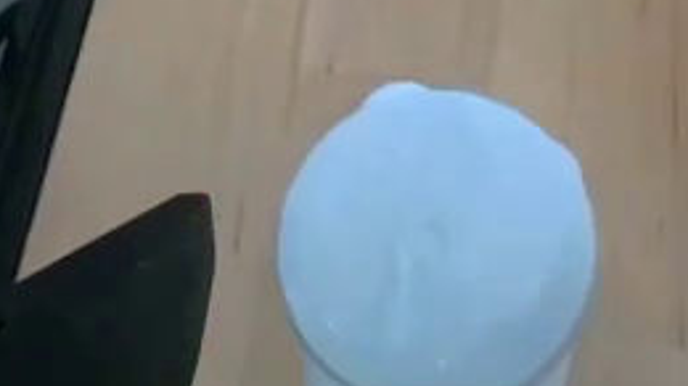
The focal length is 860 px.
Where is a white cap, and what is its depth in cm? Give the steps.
Position in the image: (435, 220)
Edges: (279, 235), (582, 311)
Size in the image = sqrt((582 - 279)**2 + (311 - 235)**2) = 312 px
Actual size ~ 3.8 cm
Depth = focal length * actual size / size in the image = 860 * 3.8 / 312 = 10.5 cm
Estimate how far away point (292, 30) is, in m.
0.213
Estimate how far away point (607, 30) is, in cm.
20.1
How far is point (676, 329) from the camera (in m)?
0.174
